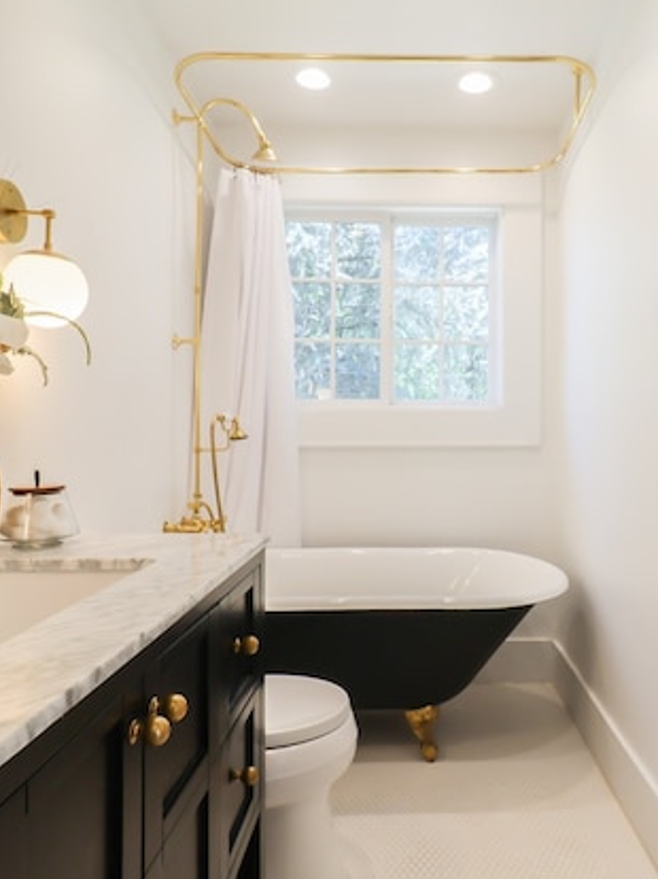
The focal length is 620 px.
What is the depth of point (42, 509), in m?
1.20
